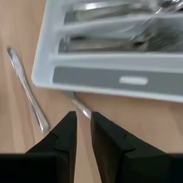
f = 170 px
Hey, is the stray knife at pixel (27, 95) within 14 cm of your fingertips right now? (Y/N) N.
